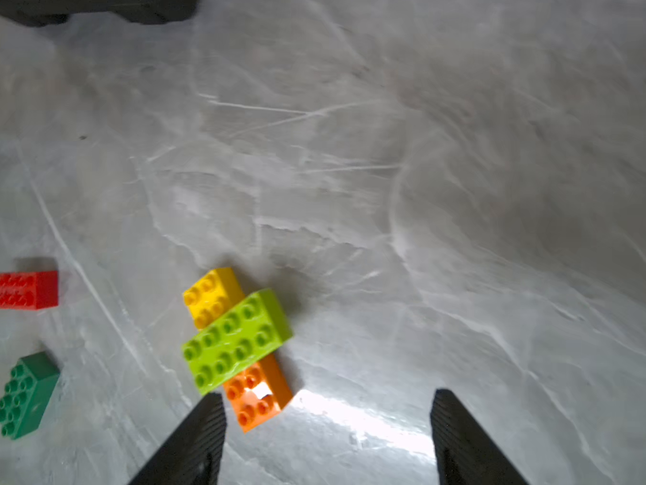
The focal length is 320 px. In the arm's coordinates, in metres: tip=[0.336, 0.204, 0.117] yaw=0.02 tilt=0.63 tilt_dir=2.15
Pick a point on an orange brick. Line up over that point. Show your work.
Orange brick: pixel (262, 381)
Spot straight below the gripper: (385, 328)
Offset right in the picture ≈ -0.074 m
Offset up in the picture ≈ -0.034 m
Picture right, in the arm's axes = (cos(yaw), sin(yaw)) = (cos(0.02), sin(0.02)) = (1.000, 0.020)
Picture up, in the arm's axes = (-sin(yaw), cos(yaw)) = (-0.020, 1.000)
Move = offset right × picture right + offset up × picture up = -0.074 × (1.000, 0.020) + (-0.034) × (-0.020, 1.000) = (-0.073, -0.035) m
Target = tip + move = (0.336, 0.204) + (-0.073, -0.035) = (0.263, 0.169) m
Length of the move = √((-0.073)² + (-0.035)²) = 0.081 m
Lined up to begin with (within 0.02 m)? 0.081 ≥ 0.02, so no
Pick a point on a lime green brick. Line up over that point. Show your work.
Lime green brick: pixel (249, 331)
Spot straight below the gripper: (385, 328)
Offset right in the picture ≈ -0.072 m
Offset up in the picture ≈ -0.001 m
Picture right, in the arm's axes = (cos(yaw), sin(yaw)) = (cos(0.02), sin(0.02)) = (1.000, 0.020)
Picture up, in the arm's axes = (-sin(yaw), cos(yaw)) = (-0.020, 1.000)
Move = offset right × picture right + offset up × picture up = -0.072 × (1.000, 0.020) + (-0.001) × (-0.020, 1.000) = (-0.072, -0.002) m
Target = tip + move = (0.336, 0.204) + (-0.072, -0.002) = (0.264, 0.202) m
Length of the move = √((-0.072)² + (-0.002)²) = 0.072 m
Lined up to begin with (within 0.02 m)? 0.072 ≥ 0.02, so no
